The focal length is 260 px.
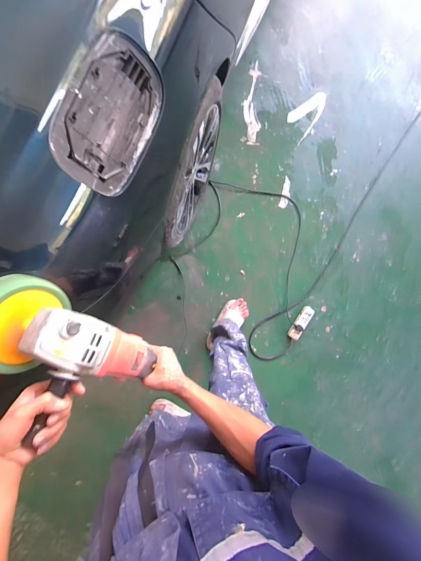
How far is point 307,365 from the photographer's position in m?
1.271

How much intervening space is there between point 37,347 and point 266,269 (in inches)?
43.02

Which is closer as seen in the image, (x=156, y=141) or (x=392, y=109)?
(x=156, y=141)

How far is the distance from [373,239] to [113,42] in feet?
4.314

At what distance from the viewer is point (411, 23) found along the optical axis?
4.384ft

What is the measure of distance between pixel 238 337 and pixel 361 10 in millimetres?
1818

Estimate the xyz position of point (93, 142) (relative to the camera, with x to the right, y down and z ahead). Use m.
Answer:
(-0.200, -0.235, 0.446)

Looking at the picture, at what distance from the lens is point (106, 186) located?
490 mm

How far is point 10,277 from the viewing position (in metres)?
0.390

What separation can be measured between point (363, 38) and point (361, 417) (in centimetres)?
196.8

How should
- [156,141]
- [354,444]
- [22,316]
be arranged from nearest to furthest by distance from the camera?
[22,316] < [156,141] < [354,444]

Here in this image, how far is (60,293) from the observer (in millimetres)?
455

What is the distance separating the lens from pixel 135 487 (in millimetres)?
431

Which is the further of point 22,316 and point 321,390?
point 321,390

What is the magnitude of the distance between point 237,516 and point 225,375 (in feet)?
1.504

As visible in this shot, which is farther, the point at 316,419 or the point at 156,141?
the point at 316,419

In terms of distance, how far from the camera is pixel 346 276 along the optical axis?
1.315 metres

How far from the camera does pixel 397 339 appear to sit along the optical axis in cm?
126.7

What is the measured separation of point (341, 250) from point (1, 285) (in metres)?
1.362

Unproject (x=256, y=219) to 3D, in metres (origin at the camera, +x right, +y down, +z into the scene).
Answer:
(0.237, -0.313, 1.331)

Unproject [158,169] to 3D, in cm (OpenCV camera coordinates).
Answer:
(-14.6, -31.3, 73.6)

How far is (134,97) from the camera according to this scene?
478 mm

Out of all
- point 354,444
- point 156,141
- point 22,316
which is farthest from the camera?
point 354,444
